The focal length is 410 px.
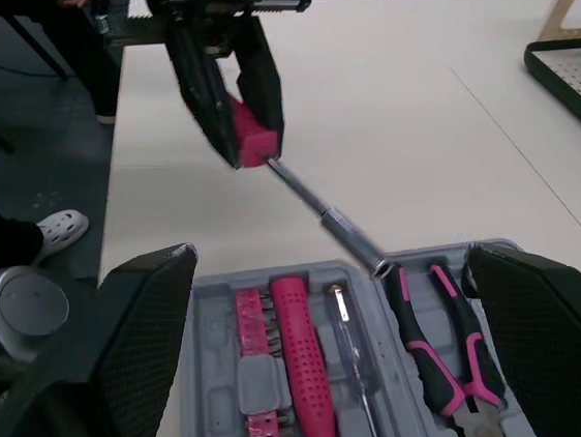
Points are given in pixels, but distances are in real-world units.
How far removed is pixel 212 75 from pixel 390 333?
179mm

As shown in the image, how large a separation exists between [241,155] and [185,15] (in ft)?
0.235

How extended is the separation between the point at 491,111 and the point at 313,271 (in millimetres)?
307

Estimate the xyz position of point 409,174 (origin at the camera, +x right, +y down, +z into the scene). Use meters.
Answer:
(0.110, -0.040, 0.367)

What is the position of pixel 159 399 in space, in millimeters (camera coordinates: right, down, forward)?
(-25, 34, 77)

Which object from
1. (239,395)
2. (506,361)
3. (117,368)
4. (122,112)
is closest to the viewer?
(117,368)

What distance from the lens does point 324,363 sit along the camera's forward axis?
0.800ft

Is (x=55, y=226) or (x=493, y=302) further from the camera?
(x=55, y=226)

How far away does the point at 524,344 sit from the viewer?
77 millimetres

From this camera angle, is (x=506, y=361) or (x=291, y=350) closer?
(x=506, y=361)

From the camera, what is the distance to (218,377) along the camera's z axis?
241mm

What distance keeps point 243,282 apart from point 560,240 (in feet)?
0.862

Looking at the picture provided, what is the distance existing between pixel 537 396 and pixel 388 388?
16.3cm

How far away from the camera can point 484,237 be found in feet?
1.060

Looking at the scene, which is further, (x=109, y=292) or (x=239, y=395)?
(x=239, y=395)

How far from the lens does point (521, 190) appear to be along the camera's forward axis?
36.1cm

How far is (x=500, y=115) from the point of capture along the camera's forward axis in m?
0.434

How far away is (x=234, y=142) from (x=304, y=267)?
0.114 m

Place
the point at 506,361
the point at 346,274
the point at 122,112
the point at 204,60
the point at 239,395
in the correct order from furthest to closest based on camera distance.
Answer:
the point at 122,112 → the point at 346,274 → the point at 239,395 → the point at 204,60 → the point at 506,361

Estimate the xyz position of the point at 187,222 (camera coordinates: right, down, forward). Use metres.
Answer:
(-0.082, 0.003, 0.323)

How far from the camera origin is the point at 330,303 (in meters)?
0.267

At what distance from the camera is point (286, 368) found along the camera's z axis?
23.9 cm

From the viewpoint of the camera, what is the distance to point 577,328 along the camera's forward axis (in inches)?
2.45
